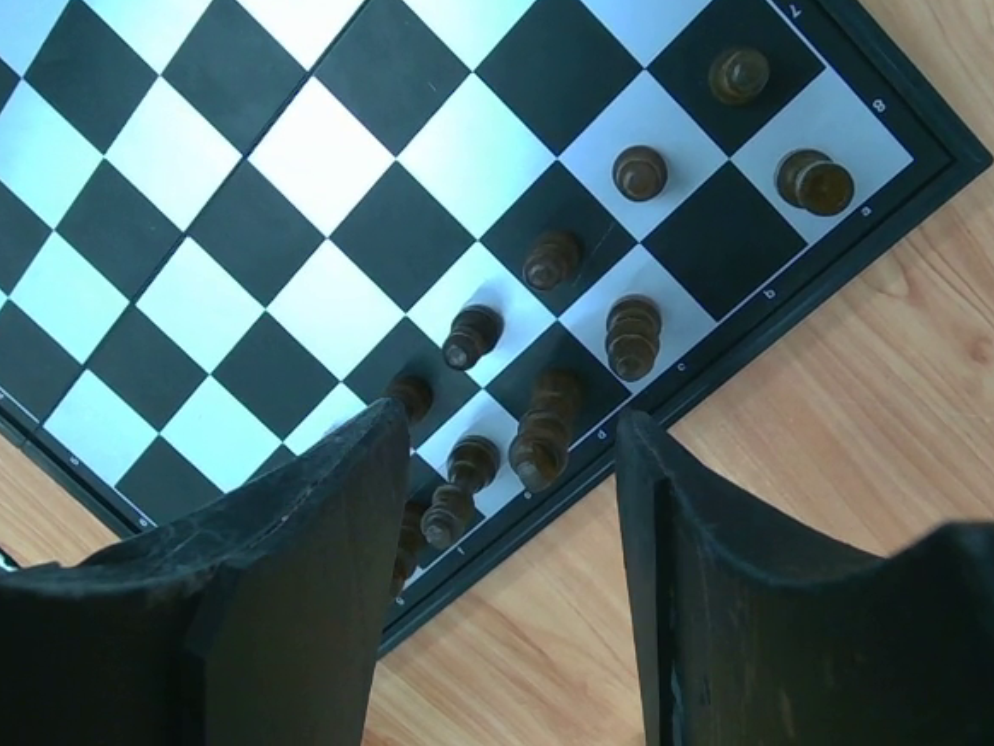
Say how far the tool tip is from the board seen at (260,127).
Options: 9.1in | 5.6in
5.6in
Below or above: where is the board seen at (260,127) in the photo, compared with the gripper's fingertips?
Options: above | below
above
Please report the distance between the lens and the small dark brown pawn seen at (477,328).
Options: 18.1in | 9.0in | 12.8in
9.0in
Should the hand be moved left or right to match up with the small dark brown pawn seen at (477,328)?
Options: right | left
left
